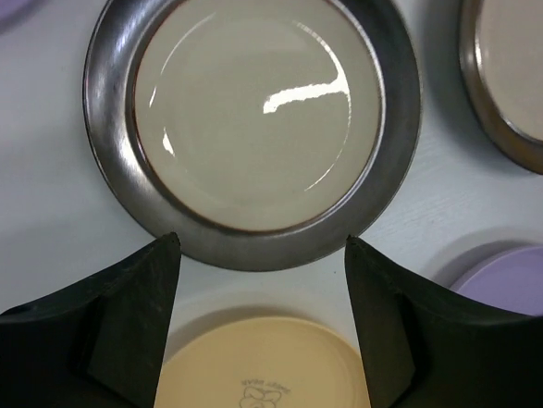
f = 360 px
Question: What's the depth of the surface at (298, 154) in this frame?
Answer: 27.3 centimeters

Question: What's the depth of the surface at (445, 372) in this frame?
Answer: 6.2 centimeters

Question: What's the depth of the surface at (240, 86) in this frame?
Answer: 25.6 centimeters

